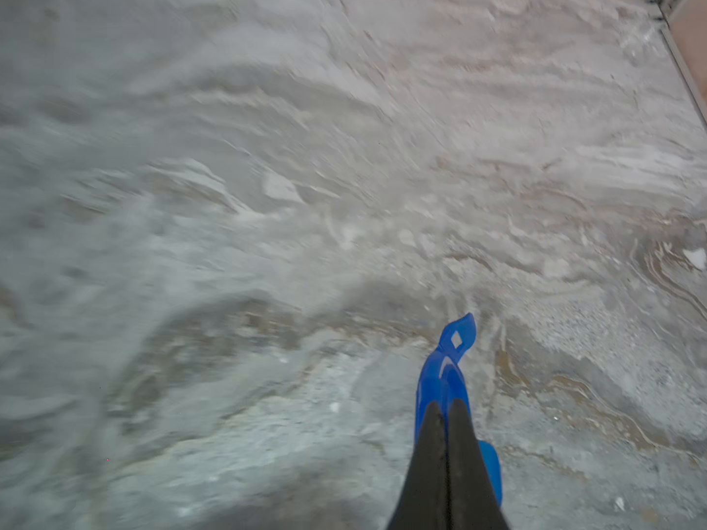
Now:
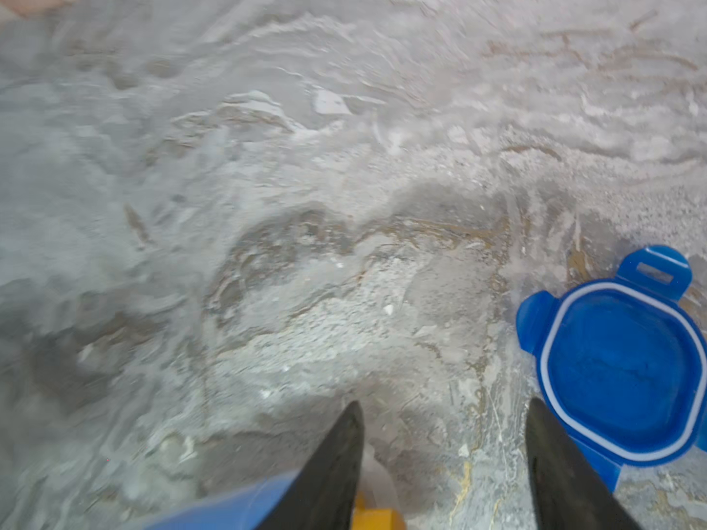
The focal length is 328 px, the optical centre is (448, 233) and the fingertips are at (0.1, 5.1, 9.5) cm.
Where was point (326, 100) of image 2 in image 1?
[276, 184]
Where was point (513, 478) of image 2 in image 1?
out of view
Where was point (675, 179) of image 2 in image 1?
[572, 295]
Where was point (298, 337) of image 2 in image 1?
[230, 441]
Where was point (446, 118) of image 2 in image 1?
[397, 220]
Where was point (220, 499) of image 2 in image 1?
out of view
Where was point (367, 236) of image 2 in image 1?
[315, 330]
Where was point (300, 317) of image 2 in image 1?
[234, 419]
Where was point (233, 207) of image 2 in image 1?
[154, 289]
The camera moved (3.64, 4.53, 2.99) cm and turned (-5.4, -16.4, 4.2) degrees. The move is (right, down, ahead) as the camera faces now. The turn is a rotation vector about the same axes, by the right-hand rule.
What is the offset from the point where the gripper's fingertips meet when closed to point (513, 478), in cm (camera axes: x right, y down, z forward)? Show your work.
Match in image 1: out of view, so can't triangulate
Depth: about 17.8 cm
Right of the camera: about 3.6 cm
Down from the camera: about 12.5 cm
From the fingertips = (right, down, depth) - fingertips = (3.6, 12.5, 17.8) - (0.1, 5.1, 9.5) = (3.5, 7.4, 8.3) cm
Is that point where the fingertips would close? no
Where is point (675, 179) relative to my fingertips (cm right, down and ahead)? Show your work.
Match in image 1: (572, 295)
Lens distortion: small, but non-square pixels can throw off triangulation
Depth: about 20.6 cm
Right of the camera: about 14.4 cm
Down from the camera: about -3.2 cm
From the fingertips = (right, down, depth) - fingertips = (14.4, -3.2, 20.6) - (0.1, 5.1, 9.5) = (14.3, -8.3, 11.1) cm
Is that point where the fingertips would close? no
